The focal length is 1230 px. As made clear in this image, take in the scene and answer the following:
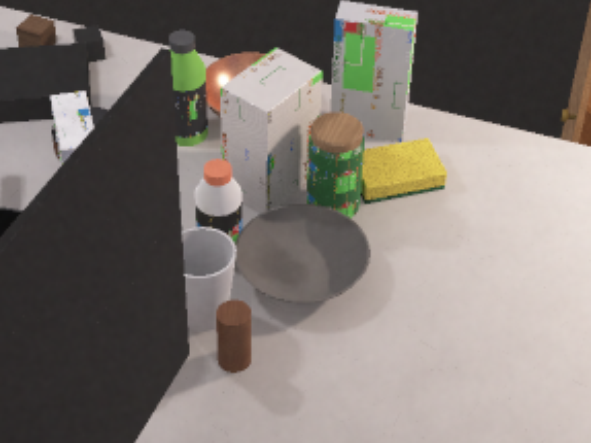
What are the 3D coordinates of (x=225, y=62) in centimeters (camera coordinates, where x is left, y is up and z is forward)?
(9.1, 20.9, 163.0)

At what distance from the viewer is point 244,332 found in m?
1.278

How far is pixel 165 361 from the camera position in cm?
118.4

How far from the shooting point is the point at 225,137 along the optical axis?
143.9 centimetres

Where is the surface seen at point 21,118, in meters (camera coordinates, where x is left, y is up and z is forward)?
(0.339, 0.130, 1.589)

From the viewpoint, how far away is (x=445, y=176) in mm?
1503

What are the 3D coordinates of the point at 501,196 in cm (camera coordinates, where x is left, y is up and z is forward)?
(-25.6, 3.0, 151.2)

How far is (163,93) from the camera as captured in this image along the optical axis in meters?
0.989

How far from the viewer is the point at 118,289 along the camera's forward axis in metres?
1.023

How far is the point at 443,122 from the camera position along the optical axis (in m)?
1.610

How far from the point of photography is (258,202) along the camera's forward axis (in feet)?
4.832

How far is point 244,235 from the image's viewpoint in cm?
142.0
